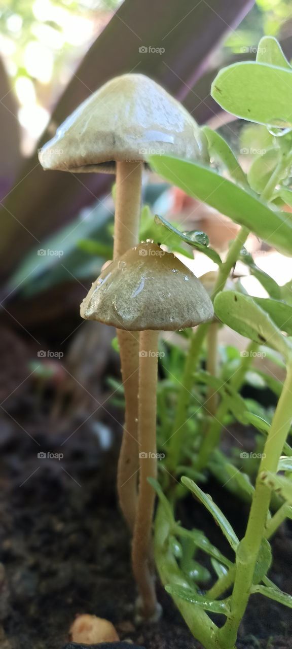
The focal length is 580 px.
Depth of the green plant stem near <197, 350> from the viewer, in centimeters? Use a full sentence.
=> The z-distance from the camera to the green plant stem near <197, 350> is 10.2 centimeters.
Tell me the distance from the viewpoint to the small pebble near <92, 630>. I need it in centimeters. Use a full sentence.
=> Looking through the camera, the small pebble near <92, 630> is about 9.1 centimeters away.
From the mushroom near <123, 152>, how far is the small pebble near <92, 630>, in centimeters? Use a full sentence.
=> The distance separating the mushroom near <123, 152> and the small pebble near <92, 630> is roughly 7.3 centimeters.
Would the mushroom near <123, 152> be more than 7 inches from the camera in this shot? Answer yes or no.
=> no
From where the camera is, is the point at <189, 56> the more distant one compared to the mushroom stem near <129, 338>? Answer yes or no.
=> yes
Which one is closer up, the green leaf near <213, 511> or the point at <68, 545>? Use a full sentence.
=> Of the two, the green leaf near <213, 511> and the point at <68, 545>, the one nearest the camera is the green leaf near <213, 511>.
